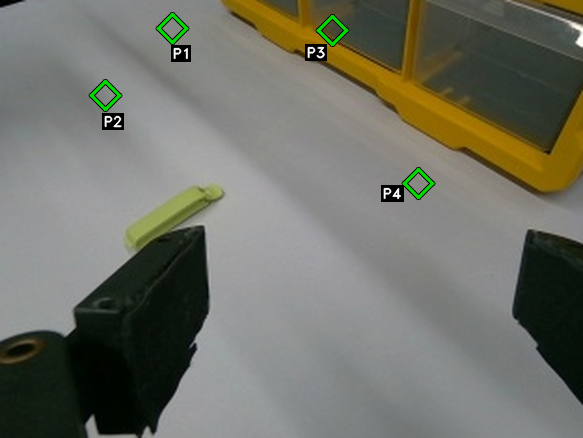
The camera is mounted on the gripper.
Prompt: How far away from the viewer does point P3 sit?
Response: 34.2 cm

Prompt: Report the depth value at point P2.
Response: 37.5 cm

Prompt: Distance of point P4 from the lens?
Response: 26.6 cm

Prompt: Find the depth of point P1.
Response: 44.6 cm

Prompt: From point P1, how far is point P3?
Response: 19.9 cm

